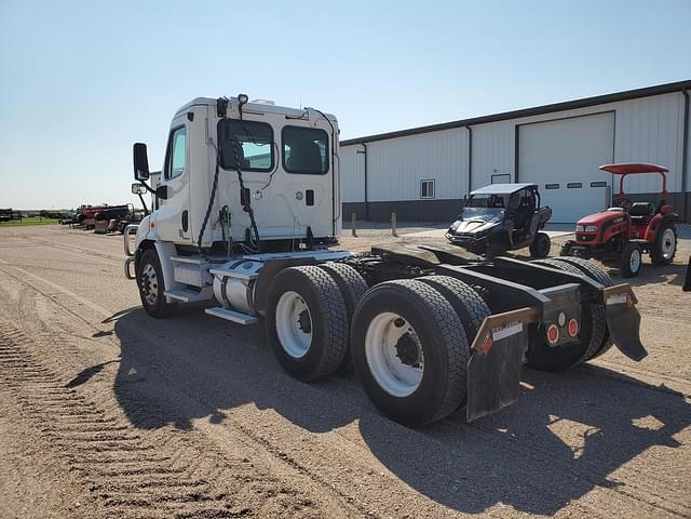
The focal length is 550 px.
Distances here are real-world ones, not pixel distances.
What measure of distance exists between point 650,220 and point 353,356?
33.7ft

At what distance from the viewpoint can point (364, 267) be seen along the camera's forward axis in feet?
18.1

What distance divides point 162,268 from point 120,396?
3256 mm

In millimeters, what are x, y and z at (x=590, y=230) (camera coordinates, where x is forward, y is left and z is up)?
(11562, -5121, 599)

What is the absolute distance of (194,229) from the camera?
710cm

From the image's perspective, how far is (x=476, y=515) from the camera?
290cm

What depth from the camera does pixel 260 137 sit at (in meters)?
7.34

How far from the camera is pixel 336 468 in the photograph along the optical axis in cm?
344

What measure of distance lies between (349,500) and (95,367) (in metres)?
3.71

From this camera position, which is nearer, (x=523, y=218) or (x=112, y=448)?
(x=112, y=448)

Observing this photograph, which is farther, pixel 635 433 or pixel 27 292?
pixel 27 292

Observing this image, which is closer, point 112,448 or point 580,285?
point 112,448

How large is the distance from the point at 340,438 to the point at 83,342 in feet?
14.0

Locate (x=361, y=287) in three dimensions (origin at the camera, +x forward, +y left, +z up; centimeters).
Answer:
(514, -15, -26)

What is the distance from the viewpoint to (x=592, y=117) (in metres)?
23.2

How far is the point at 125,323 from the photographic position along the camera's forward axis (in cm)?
782

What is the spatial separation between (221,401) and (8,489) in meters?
1.69

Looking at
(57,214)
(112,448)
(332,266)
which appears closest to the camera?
(112,448)

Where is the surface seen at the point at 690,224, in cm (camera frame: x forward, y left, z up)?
(2031, -1269, 129)

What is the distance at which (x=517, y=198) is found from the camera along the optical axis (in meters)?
14.1

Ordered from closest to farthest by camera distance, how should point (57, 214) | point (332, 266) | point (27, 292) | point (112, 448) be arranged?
point (112, 448) → point (332, 266) → point (27, 292) → point (57, 214)

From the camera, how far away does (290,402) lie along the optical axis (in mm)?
4617

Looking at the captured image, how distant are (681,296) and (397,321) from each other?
22.5ft
